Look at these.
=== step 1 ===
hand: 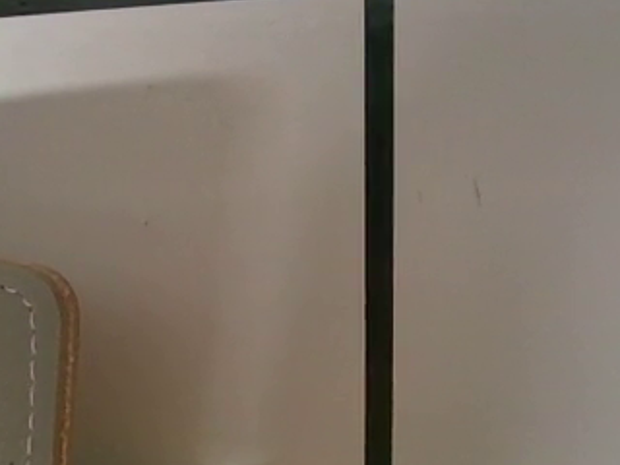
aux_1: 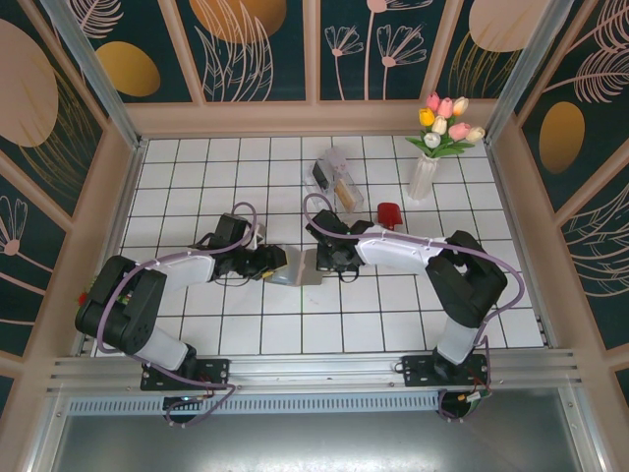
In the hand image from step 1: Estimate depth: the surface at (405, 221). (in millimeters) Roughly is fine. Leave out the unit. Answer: 112
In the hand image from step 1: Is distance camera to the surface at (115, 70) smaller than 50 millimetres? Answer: no
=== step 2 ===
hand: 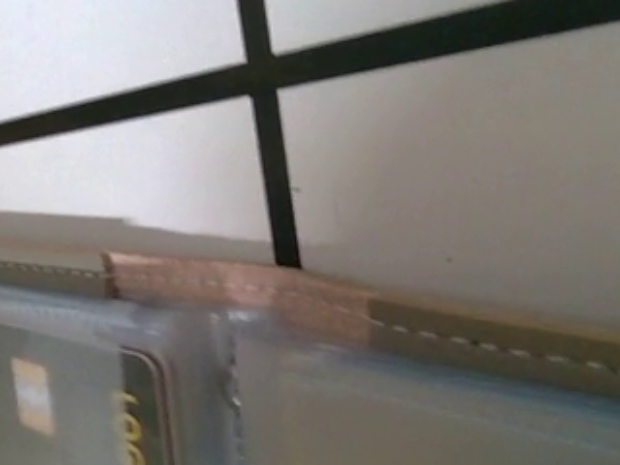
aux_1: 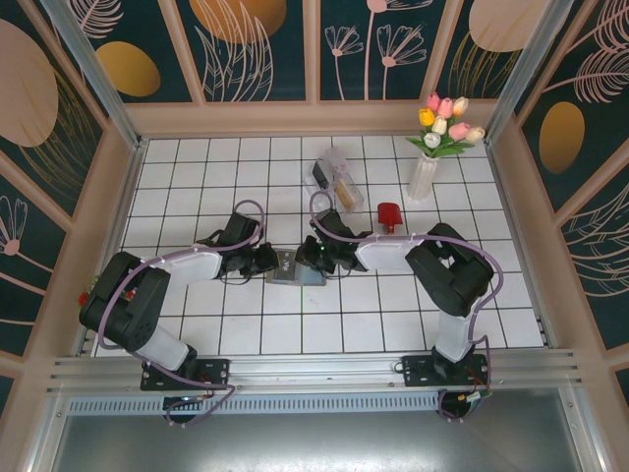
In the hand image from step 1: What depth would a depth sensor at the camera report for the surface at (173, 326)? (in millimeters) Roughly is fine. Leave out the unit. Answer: 114
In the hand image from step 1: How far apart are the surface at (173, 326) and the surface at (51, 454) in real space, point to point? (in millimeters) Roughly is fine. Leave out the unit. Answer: 27
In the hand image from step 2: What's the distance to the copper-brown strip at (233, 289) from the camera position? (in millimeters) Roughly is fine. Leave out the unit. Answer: 97
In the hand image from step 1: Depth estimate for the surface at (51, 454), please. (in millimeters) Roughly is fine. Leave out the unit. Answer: 97
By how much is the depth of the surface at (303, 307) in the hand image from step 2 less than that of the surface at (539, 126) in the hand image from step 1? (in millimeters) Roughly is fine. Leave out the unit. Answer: 20
